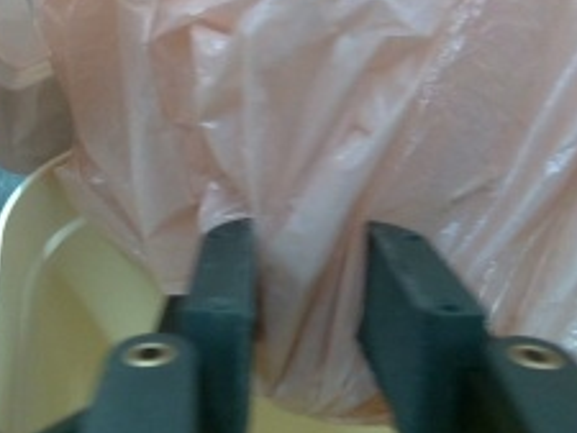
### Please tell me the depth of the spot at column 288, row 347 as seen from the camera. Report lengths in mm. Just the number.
119

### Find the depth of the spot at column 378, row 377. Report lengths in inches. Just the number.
3.8

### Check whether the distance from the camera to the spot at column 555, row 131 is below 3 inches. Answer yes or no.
No.

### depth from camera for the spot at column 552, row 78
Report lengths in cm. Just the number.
10.4

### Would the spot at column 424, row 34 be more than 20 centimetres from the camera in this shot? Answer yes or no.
No.

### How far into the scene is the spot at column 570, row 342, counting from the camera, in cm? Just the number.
11.8

